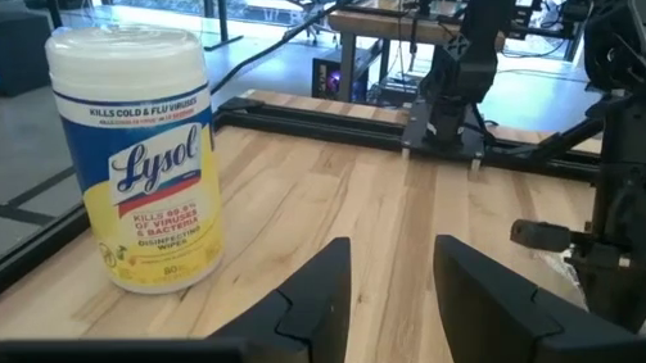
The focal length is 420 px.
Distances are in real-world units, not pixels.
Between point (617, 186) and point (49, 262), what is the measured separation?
0.514 metres

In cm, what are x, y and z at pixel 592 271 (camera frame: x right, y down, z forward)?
(22.4, 7.5, 32.6)

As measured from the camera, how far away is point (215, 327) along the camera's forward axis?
0.352 meters

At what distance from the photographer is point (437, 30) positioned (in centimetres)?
169.1

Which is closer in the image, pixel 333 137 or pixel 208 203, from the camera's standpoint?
pixel 208 203

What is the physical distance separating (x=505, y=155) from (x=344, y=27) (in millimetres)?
1382

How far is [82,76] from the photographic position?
0.285 metres

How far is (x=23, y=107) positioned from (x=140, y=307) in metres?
3.379

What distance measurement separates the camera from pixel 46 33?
10.923ft

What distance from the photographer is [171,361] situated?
0.036 meters

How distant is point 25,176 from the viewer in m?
2.270

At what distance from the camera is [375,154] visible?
2.099 ft

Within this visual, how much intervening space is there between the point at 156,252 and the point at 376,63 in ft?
9.267

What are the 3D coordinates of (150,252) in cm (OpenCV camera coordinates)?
(-14.0, 5.8, 35.4)

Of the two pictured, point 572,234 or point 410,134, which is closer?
point 572,234

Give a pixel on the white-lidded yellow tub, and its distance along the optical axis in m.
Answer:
[138,164], 0.315 m

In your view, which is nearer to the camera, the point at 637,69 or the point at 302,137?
the point at 637,69

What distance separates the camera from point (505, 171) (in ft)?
1.996
